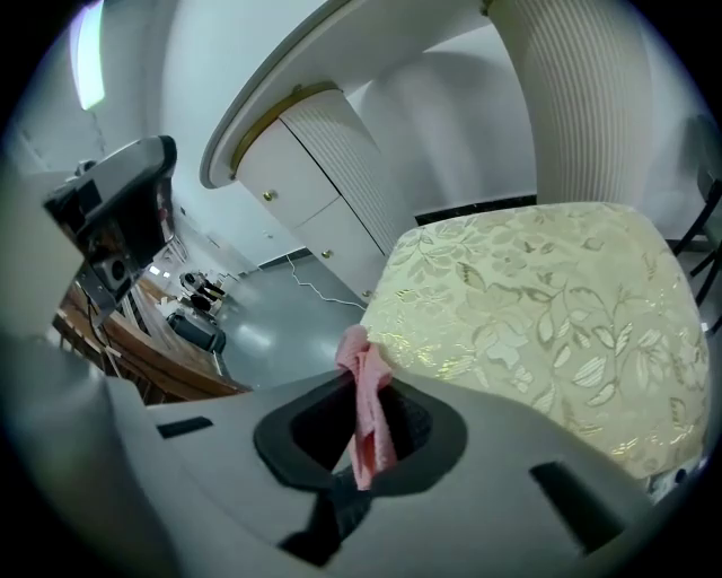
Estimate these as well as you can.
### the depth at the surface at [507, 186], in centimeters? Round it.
The camera is 54 cm from the surface at [507, 186].

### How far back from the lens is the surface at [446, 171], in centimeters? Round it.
Approximately 62 cm.

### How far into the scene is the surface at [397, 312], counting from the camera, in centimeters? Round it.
17 cm.

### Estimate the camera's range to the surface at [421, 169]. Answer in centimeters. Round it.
Approximately 66 cm.

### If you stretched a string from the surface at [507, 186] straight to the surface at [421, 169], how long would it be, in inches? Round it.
Around 15 in.

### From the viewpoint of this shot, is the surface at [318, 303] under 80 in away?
yes

